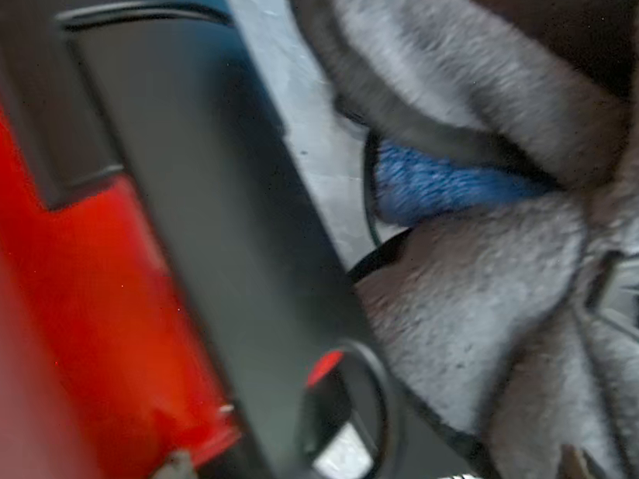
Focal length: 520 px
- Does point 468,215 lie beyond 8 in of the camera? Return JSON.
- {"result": false}
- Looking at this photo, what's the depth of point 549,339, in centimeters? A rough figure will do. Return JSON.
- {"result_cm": 12}
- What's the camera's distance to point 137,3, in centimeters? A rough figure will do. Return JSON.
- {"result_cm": 11}
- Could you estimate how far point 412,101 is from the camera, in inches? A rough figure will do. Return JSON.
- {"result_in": 4}
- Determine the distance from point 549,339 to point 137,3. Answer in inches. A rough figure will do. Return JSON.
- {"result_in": 4}
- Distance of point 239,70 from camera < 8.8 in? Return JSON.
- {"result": true}
